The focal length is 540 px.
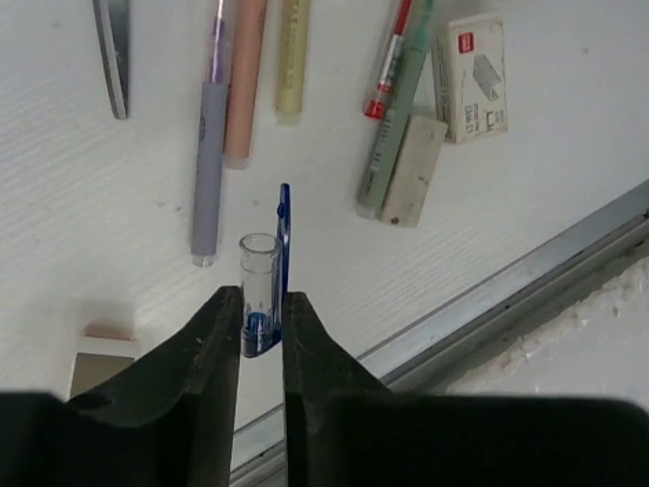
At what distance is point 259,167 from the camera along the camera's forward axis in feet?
0.803

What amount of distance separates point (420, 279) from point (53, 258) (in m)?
0.185

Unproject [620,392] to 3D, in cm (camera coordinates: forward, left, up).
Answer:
(38.7, -20.3, -10.3)

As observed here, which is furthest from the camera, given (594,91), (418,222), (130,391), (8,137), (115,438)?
(594,91)

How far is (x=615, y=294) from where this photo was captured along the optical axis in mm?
357

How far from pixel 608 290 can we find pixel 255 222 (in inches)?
9.41

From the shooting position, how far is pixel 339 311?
0.933 feet

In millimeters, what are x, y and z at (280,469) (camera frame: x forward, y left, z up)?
(304, 25, -128)

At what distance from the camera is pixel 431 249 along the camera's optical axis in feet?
0.965

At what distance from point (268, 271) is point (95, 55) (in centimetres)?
12.9

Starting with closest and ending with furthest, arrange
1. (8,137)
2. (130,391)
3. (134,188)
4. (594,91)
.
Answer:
(130,391) → (8,137) → (134,188) → (594,91)

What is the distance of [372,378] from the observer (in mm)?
87

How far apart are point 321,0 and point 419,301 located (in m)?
0.162

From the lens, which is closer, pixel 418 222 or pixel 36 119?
pixel 36 119

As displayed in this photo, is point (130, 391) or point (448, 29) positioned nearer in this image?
point (130, 391)

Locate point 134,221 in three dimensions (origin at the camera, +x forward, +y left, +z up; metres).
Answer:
(0.231, 0.084, 0.010)

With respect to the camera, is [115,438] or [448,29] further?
[448,29]

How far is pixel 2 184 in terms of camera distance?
20.6 centimetres

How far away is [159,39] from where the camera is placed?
0.698 feet

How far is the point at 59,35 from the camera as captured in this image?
0.199m

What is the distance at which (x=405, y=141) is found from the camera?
257mm

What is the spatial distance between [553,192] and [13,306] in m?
0.284

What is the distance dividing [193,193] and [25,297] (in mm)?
85
